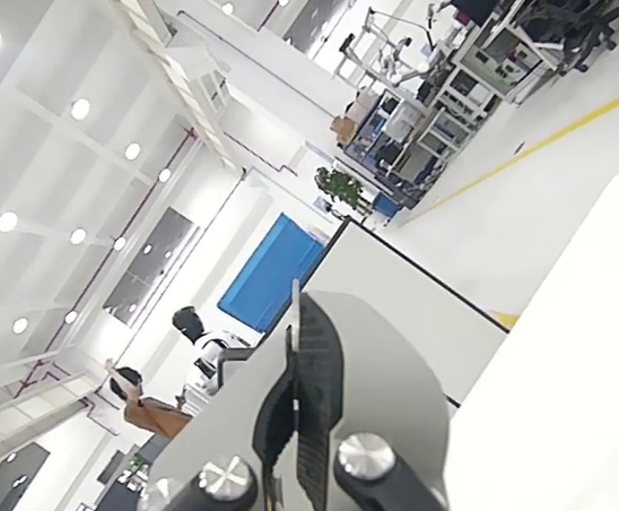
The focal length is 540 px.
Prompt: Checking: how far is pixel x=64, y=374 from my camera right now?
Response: 226.9 inches.

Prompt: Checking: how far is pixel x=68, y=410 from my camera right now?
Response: 215.6 inches.

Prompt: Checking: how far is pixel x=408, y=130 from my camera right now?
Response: 221.1 inches.

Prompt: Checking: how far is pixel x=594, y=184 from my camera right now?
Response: 101.7 inches.

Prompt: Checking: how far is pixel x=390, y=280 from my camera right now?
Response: 80.9 inches.

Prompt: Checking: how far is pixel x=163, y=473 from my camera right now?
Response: 3.4 inches.

